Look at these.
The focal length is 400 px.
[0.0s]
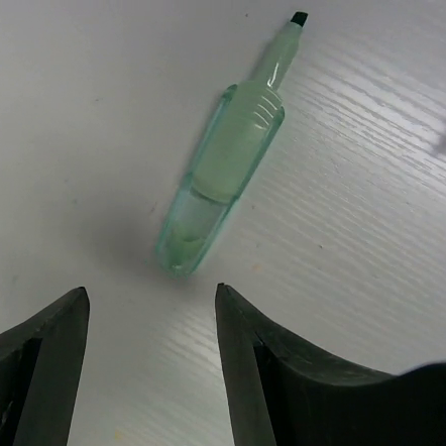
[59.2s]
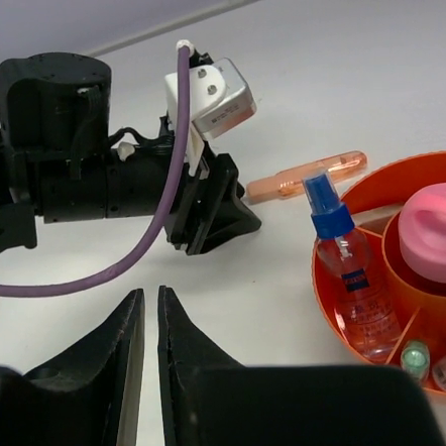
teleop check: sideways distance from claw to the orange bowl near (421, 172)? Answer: Right by 172 mm.
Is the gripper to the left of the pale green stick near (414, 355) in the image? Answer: Yes.
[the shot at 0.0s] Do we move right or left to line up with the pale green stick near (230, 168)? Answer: Right.
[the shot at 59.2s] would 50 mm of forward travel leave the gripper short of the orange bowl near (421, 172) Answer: Yes.
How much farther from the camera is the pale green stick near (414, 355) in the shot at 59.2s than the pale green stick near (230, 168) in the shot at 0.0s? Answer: 39 mm.
